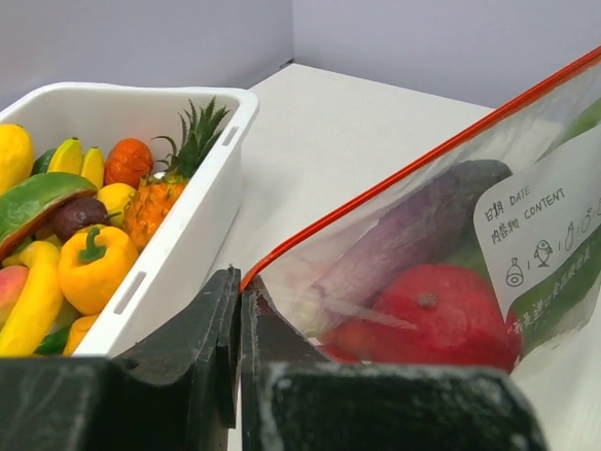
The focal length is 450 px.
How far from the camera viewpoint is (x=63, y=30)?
0.575 m

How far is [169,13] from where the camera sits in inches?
27.53

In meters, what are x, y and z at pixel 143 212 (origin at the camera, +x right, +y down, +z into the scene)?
(-0.159, -0.013, 0.438)

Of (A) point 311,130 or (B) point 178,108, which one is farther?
(A) point 311,130

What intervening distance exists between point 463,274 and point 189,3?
2.275 ft

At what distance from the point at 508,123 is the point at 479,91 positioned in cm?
66.2

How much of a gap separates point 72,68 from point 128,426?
686 mm

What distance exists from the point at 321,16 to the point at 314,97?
196 mm

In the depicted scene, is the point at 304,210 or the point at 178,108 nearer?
the point at 178,108

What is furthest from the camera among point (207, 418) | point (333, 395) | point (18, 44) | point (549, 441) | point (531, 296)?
point (18, 44)

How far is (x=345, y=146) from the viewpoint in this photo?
2.292 feet

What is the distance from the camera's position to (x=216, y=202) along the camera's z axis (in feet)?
1.519

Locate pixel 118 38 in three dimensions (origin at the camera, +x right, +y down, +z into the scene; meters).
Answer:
(-0.273, -0.280, 0.644)

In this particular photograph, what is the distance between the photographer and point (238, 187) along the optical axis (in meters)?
0.554

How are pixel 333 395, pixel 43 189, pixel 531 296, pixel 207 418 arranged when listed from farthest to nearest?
pixel 43 189
pixel 531 296
pixel 207 418
pixel 333 395

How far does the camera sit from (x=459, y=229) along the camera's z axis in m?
0.205

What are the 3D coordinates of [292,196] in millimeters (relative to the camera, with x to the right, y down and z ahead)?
(-12, -40, 610)

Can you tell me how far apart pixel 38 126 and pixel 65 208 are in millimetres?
180

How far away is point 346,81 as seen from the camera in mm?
869

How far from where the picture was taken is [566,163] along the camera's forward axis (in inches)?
8.96

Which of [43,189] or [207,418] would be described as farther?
[43,189]

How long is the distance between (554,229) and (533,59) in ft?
1.985

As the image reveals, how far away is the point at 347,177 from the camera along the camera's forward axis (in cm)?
63.6
